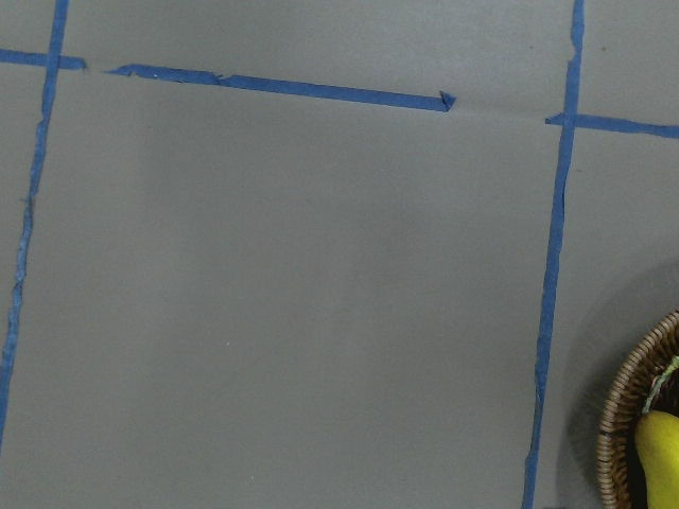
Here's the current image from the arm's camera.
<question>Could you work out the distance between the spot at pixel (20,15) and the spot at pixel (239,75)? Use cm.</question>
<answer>17.8</answer>
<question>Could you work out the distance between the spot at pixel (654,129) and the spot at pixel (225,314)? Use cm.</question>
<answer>35.1</answer>
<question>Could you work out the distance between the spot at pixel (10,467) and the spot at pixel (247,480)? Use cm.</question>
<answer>18.0</answer>
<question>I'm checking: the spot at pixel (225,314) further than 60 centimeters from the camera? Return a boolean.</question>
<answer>false</answer>
